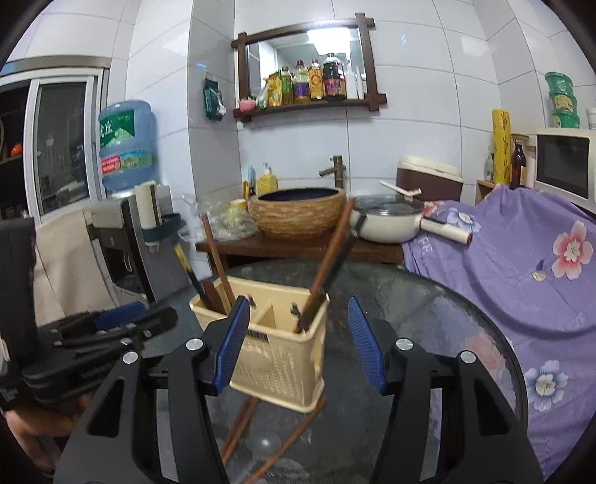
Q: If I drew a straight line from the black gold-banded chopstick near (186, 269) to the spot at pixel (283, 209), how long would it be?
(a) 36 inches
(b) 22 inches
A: (b)
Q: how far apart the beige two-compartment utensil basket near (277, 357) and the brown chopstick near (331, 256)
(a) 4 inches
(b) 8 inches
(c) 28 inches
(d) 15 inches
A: (a)
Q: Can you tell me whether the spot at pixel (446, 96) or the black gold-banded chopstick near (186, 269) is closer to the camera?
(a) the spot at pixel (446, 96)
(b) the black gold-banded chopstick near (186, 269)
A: (b)
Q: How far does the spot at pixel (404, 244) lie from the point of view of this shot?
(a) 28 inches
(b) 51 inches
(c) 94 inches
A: (a)
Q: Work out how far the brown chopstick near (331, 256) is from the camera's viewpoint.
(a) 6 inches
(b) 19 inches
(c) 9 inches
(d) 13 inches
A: (c)
